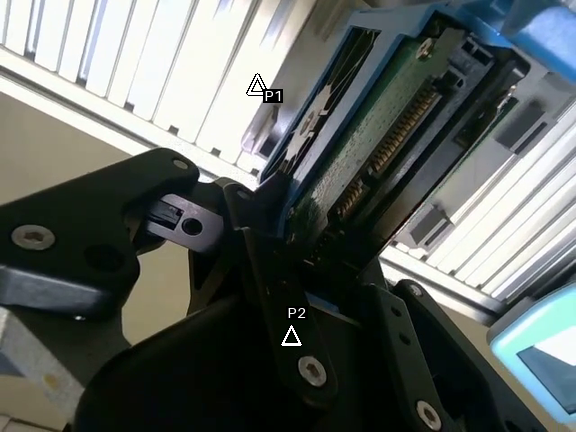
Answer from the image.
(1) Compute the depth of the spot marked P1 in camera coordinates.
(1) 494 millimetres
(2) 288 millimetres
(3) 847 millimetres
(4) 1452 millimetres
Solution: 2
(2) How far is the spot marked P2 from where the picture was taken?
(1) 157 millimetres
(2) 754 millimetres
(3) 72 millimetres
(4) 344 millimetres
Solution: 3
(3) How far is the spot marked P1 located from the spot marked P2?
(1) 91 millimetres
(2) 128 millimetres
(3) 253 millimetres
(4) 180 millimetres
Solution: 3
